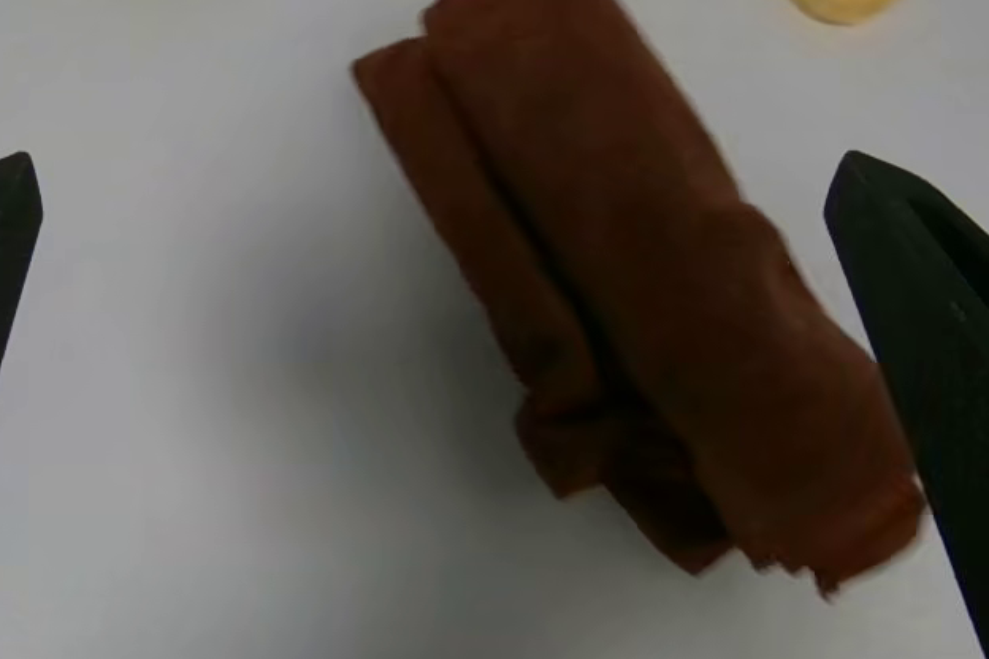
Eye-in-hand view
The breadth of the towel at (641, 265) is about 7.9 cm.
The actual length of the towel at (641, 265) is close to 19.9 cm.
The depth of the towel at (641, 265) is 27.6 cm.
